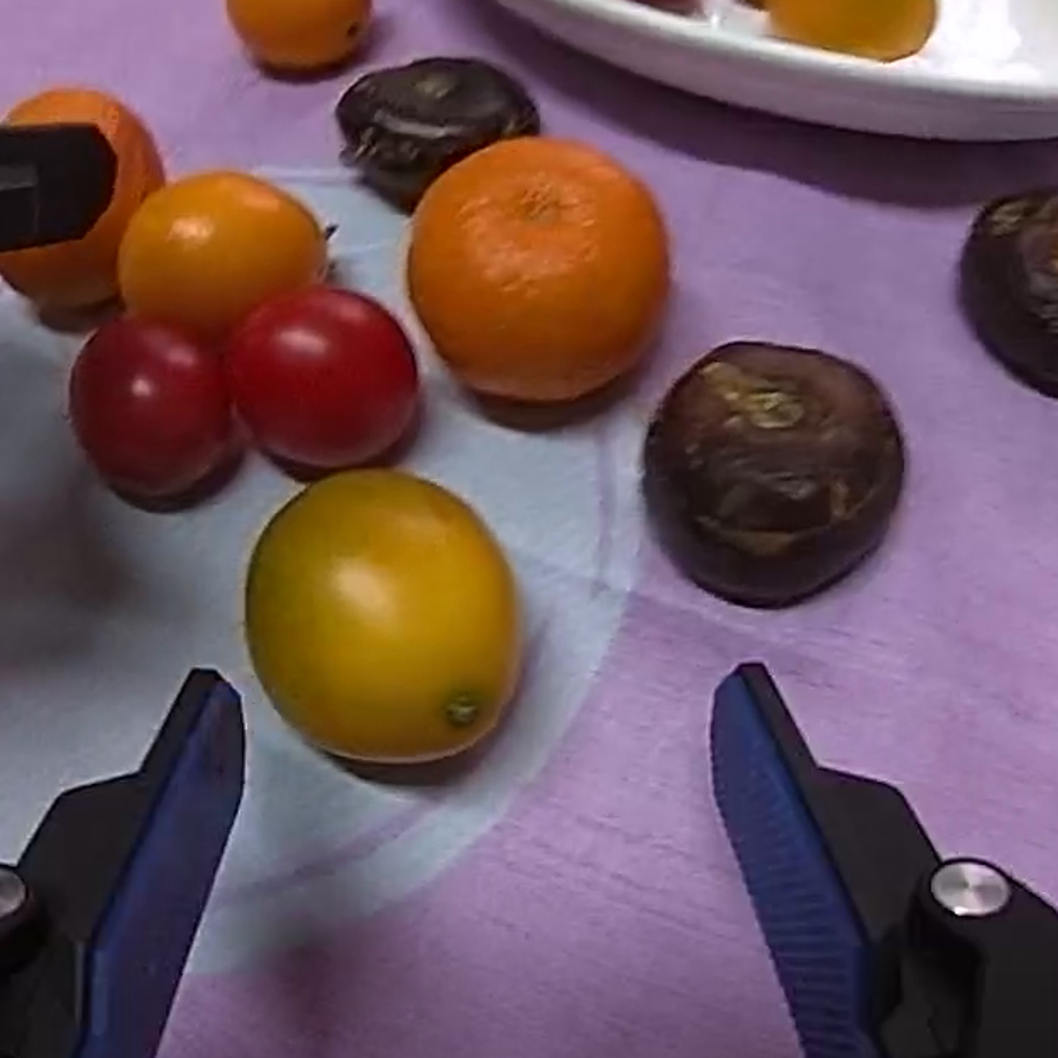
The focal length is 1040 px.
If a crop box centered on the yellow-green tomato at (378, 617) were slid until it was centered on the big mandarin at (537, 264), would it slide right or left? right
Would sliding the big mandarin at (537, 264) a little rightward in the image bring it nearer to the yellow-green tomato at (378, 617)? no
